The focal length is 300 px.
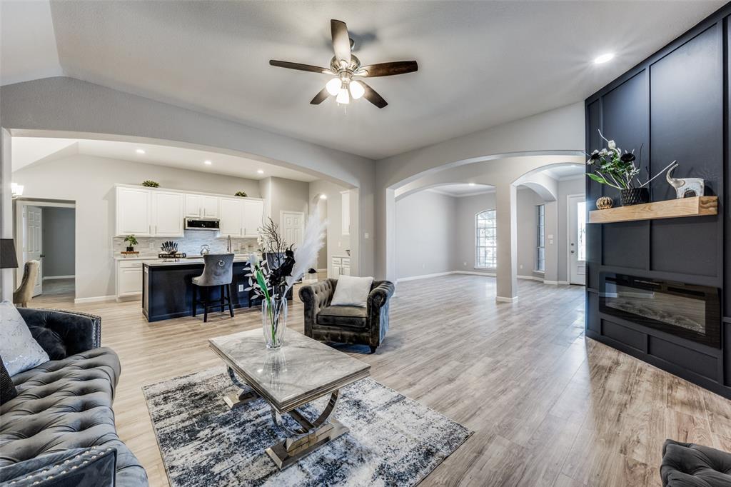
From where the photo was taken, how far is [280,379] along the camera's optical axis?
1736 mm

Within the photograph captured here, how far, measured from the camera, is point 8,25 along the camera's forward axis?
2.15 metres

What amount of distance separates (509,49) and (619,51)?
3.65 ft

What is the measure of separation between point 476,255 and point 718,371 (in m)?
8.16

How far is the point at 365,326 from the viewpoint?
10.7ft

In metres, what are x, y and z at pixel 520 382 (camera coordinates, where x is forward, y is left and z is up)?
(2.65, -1.39, -1.24)

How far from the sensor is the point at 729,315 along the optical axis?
2342mm

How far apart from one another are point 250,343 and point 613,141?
13.9 ft

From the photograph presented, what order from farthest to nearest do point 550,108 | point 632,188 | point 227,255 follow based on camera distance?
point 227,255 > point 550,108 > point 632,188

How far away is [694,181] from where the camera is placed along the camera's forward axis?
8.21 ft

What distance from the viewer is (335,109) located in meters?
3.90

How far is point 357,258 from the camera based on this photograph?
618 centimetres

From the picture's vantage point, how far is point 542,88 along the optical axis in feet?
11.2

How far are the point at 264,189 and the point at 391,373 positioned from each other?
7207 mm

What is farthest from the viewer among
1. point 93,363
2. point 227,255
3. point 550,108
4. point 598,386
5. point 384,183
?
point 384,183

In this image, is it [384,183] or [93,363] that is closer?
[93,363]

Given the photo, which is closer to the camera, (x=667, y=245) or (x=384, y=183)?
(x=667, y=245)

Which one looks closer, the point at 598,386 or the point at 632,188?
the point at 598,386

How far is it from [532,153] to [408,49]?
257 centimetres

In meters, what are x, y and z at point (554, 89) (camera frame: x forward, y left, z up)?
(3.45, -2.19, 1.79)

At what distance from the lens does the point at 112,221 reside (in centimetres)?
645

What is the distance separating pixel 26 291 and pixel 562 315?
8.36 metres

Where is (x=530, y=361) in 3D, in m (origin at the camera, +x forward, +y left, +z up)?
(3.08, -1.72, -1.23)
